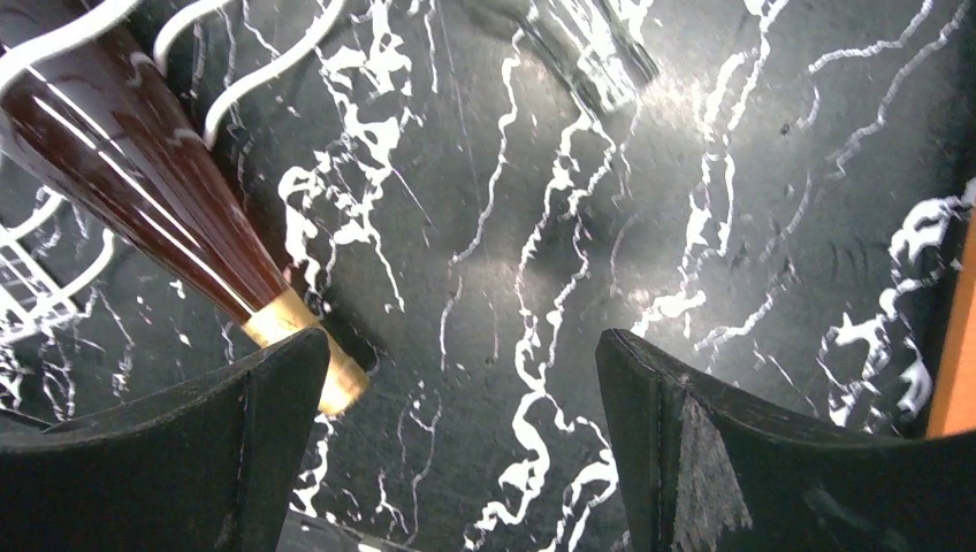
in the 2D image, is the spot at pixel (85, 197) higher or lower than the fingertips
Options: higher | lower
higher
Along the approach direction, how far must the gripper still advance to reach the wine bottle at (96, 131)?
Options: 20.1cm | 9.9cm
9.9cm
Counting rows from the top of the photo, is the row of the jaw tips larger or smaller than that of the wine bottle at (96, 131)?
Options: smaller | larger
larger
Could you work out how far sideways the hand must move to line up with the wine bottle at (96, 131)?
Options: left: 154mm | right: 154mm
left: 154mm
